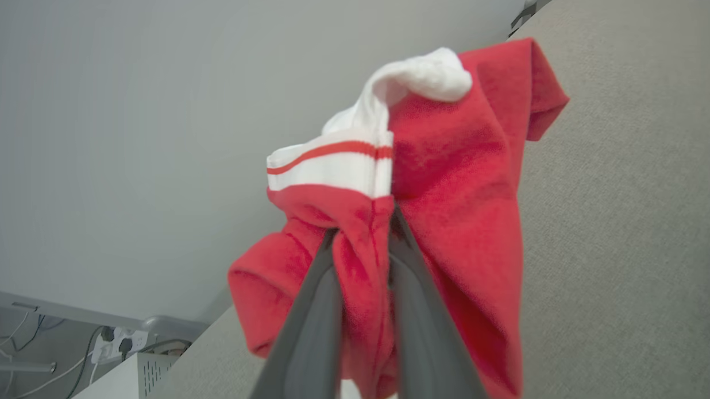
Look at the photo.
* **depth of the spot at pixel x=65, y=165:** 33.9 cm
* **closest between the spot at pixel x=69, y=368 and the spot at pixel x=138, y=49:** the spot at pixel x=138, y=49
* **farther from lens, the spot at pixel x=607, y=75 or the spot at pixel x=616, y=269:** the spot at pixel x=607, y=75
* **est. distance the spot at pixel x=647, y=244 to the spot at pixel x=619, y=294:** 5.8 cm
